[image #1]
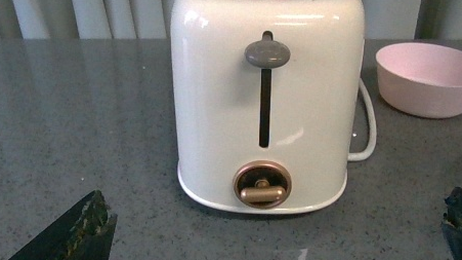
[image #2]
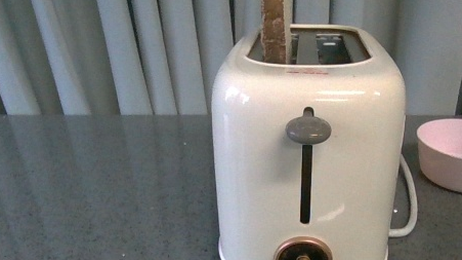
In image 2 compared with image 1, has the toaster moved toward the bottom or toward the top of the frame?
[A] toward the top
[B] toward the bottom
[B]
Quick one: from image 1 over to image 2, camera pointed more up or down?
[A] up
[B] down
[A]
